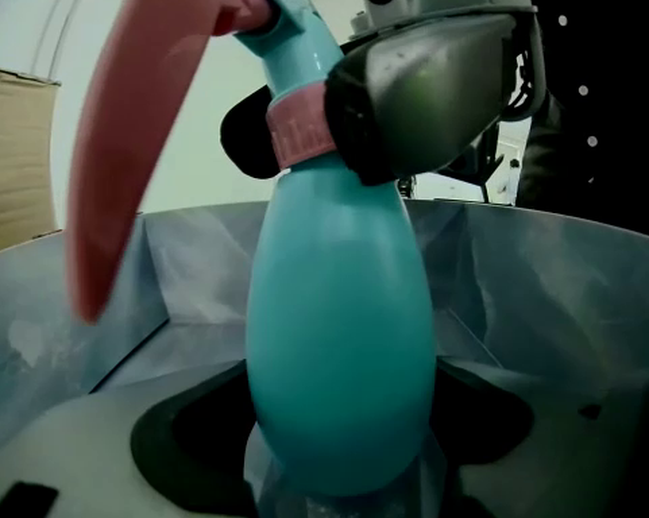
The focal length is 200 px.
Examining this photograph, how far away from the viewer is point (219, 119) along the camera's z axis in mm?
822

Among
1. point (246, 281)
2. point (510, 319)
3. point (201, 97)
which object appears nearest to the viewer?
point (510, 319)

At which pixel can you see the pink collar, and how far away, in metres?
[297, 126], 0.060 metres

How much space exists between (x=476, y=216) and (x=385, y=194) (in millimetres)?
154

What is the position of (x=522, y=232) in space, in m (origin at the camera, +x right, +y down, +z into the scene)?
(0.136, -0.019, 0.103)

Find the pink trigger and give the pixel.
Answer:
(112,174)

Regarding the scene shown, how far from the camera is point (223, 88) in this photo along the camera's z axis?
2.637 ft

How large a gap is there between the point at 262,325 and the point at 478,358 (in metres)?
0.176

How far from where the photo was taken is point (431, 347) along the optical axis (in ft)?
0.205

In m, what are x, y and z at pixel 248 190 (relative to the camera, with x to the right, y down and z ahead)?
(-0.448, -0.400, 1.141)

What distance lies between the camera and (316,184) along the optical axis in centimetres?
6.2

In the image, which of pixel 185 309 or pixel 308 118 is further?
pixel 185 309

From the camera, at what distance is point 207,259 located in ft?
0.659

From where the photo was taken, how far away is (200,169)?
29.51 inches

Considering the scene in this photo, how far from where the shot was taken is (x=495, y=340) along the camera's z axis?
0.129m

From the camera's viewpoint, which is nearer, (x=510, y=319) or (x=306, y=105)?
(x=306, y=105)

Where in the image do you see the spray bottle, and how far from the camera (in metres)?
[337,363], 0.054 metres

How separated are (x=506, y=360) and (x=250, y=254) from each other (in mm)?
247

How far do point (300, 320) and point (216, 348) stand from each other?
177 mm

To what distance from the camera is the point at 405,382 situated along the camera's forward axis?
0.180 feet
